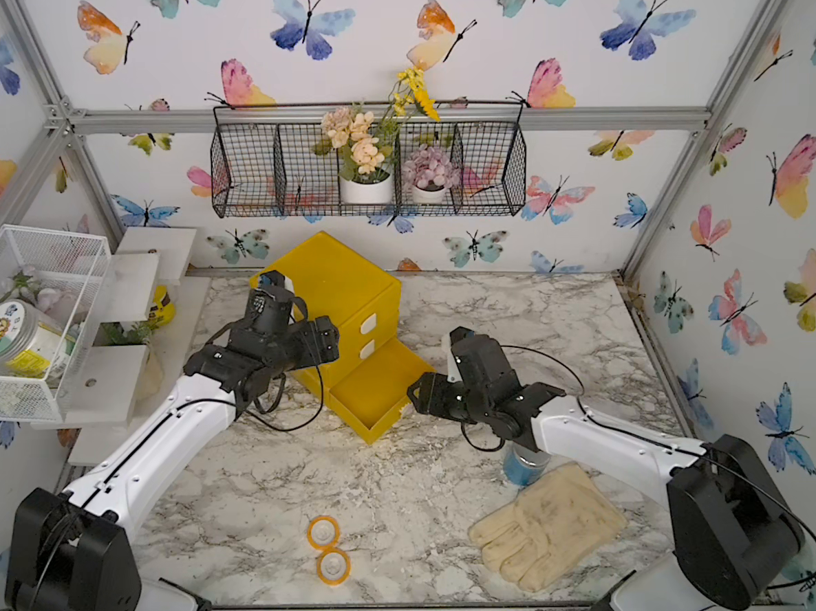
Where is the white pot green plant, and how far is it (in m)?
(109, 334), 0.966 m
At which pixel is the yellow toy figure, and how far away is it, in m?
(162, 308), 1.079 m
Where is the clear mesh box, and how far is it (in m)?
(49, 286), 0.762 m
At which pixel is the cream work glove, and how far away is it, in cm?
(529, 537), 84.7 cm
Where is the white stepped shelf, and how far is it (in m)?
(145, 335), 0.958 m
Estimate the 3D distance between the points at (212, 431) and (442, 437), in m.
0.534
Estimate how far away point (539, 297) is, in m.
1.194
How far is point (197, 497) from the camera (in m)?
0.898
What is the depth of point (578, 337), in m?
1.123
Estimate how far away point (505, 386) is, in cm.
69.6
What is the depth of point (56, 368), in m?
0.682
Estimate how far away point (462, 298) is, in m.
1.193
